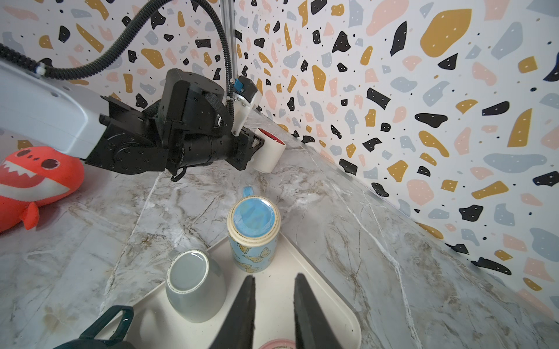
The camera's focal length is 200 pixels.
Distance of pixel x=141, y=76 from the lens?

22.6 inches

The tray at x=333, y=304 is less than 20 inches from camera, true? Answer yes or no.

yes

Is the distance from the camera to pixel x=257, y=251 smaller than the distance from the camera to pixel x=407, y=46? Answer yes or no.

yes

Camera-to-pixel x=95, y=183 range?

18.0 inches

need distance pixel x=194, y=293 to the tray at x=333, y=304

9.1 inches

